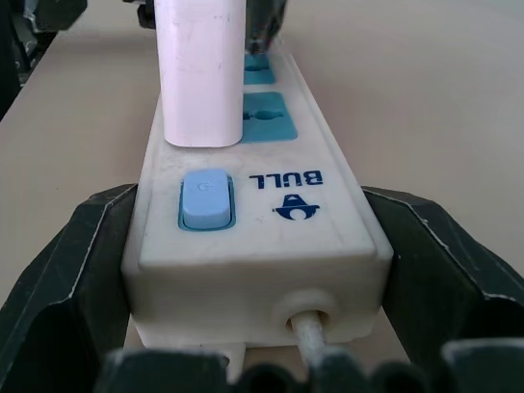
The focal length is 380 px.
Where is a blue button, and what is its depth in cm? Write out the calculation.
Location: (204, 197)
Edge pixels: (182, 199), (229, 199)
Span in pixels = 229 - 182 = 47 px
True span ~ 1.0 cm
Depth = focal length * true span / span in pixels = 380 * 1.0 / 47 = 8.1 cm
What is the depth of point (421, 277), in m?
0.068
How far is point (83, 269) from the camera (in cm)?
6.2
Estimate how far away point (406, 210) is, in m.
0.076
